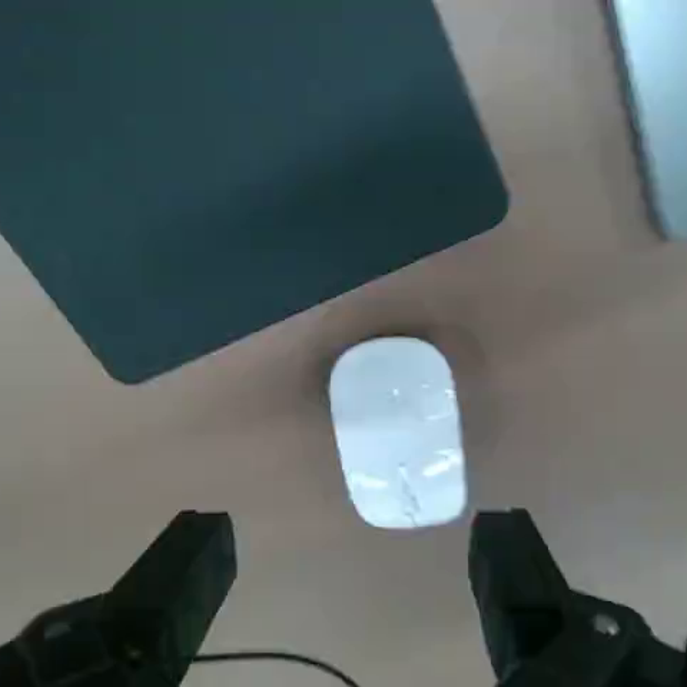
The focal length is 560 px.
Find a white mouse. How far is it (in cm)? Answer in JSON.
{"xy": [392, 385], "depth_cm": 25.0}
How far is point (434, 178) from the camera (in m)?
0.227
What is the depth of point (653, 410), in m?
0.271
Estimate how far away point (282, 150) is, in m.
0.226
